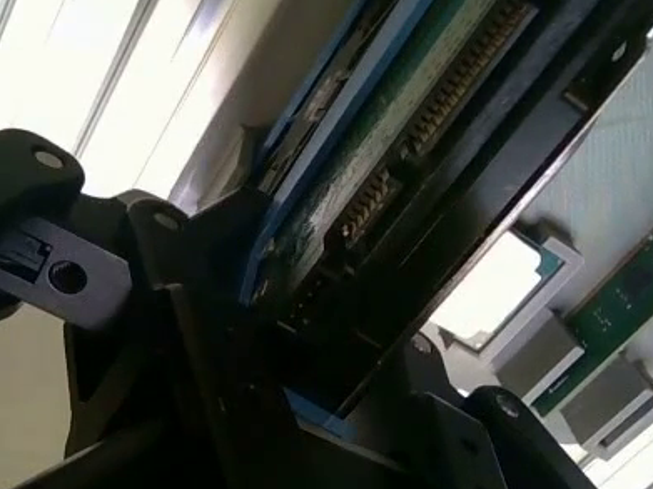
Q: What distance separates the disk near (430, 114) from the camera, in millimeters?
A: 109 millimeters
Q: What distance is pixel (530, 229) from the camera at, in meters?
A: 0.243 meters
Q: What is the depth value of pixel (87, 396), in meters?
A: 0.098 meters
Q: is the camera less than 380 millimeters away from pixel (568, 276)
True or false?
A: true
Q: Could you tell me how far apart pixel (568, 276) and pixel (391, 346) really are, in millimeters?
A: 153 millimeters
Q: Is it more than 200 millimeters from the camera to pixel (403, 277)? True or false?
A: false
